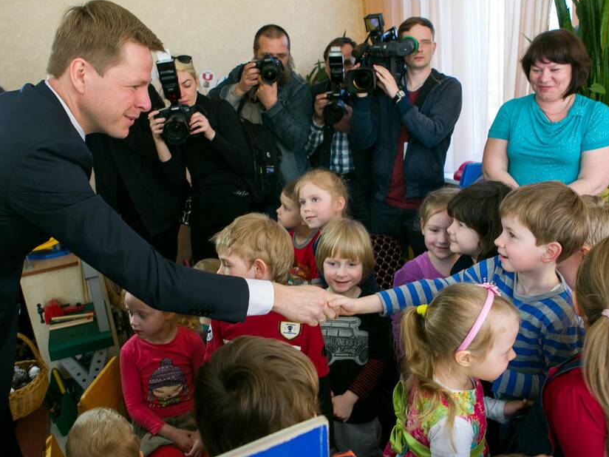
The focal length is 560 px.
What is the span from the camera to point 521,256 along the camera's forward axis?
1.48 meters

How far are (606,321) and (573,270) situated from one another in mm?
553

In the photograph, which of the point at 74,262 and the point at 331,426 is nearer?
the point at 331,426

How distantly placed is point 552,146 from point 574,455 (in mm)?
1388

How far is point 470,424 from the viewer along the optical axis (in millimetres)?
1238

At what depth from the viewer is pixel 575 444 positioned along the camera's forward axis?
1.17 metres

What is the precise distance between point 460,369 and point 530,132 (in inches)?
53.5

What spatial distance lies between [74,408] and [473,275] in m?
1.91

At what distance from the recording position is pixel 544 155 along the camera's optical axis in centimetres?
225

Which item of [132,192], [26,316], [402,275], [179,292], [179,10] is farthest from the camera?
[179,10]

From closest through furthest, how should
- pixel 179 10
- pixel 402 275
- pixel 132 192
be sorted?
pixel 402 275, pixel 132 192, pixel 179 10

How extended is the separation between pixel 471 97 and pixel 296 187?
2.08m

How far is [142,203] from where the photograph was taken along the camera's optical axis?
2.75 metres

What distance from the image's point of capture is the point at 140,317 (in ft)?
5.81

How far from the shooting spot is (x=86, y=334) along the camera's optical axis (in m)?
2.71

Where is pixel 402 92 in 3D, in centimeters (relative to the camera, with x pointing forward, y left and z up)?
(261, -46, 63)

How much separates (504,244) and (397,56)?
1452 mm

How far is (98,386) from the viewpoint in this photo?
1728mm

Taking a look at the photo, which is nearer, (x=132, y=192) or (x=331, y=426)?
(x=331, y=426)

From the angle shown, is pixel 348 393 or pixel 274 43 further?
pixel 274 43

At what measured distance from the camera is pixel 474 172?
9.72ft

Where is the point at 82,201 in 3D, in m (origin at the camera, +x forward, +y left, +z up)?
(1.19, 0.47, 0.06)

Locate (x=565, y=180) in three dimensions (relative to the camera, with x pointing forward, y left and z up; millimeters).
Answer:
(2240, -1040, 190)
